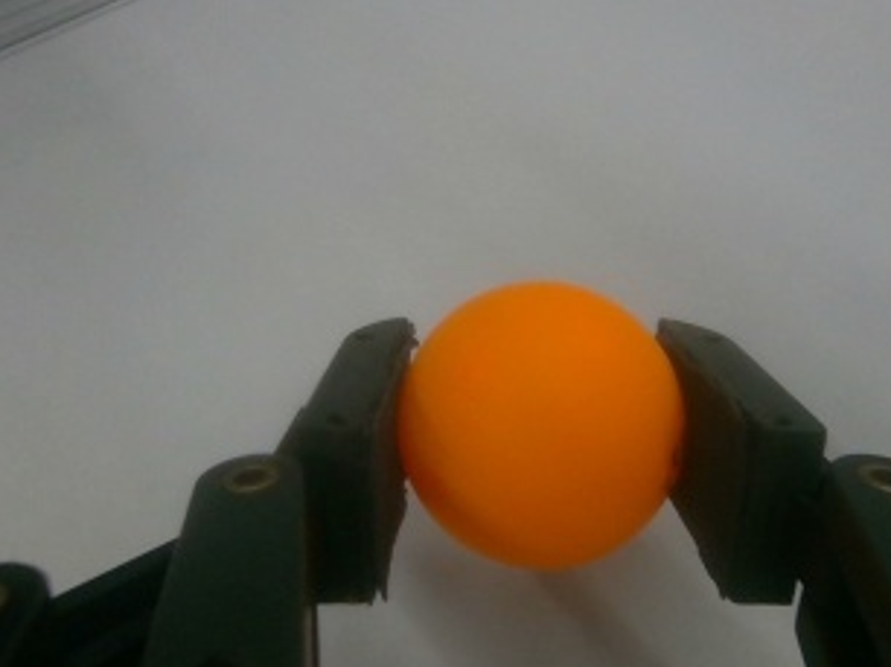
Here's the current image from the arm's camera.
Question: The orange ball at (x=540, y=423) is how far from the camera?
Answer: The camera is 7.2 cm from the orange ball at (x=540, y=423).

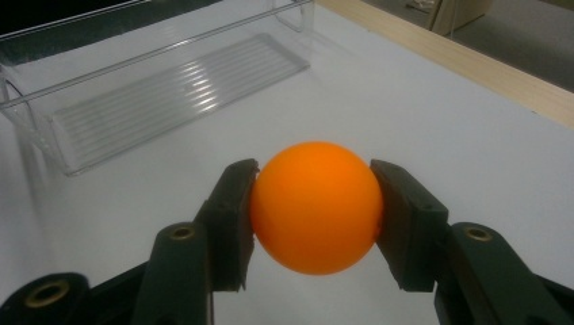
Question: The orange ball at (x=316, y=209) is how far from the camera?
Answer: The camera is 7.3 cm from the orange ball at (x=316, y=209).

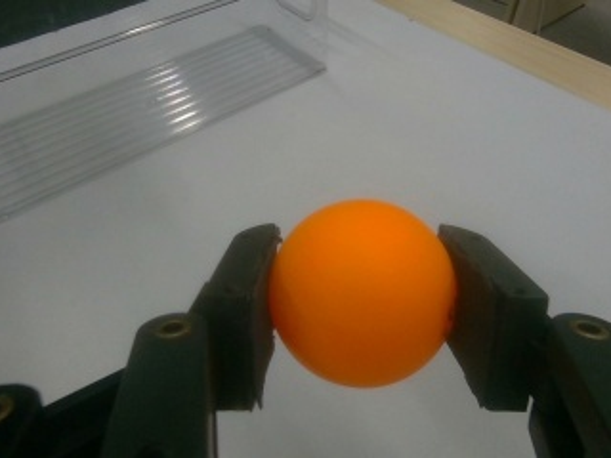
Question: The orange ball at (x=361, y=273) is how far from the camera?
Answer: The camera is 7.2 cm from the orange ball at (x=361, y=273).

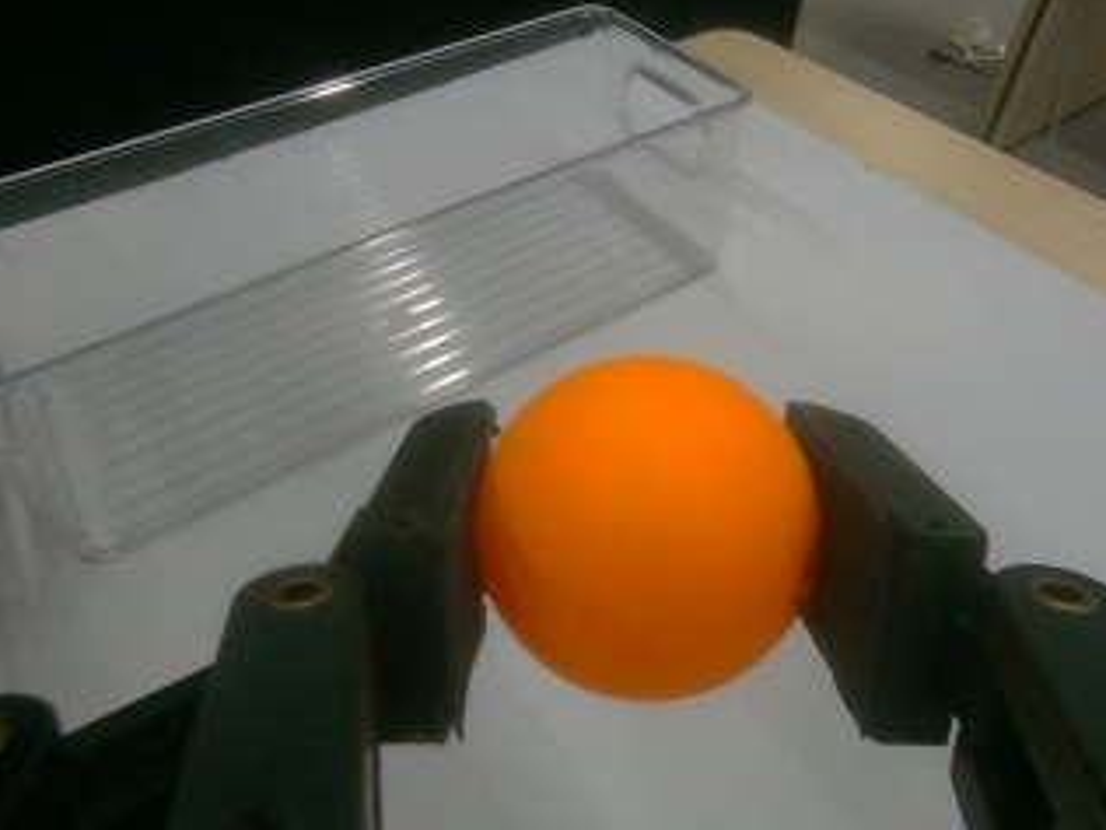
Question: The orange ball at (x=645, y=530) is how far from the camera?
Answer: The camera is 7.2 cm from the orange ball at (x=645, y=530).

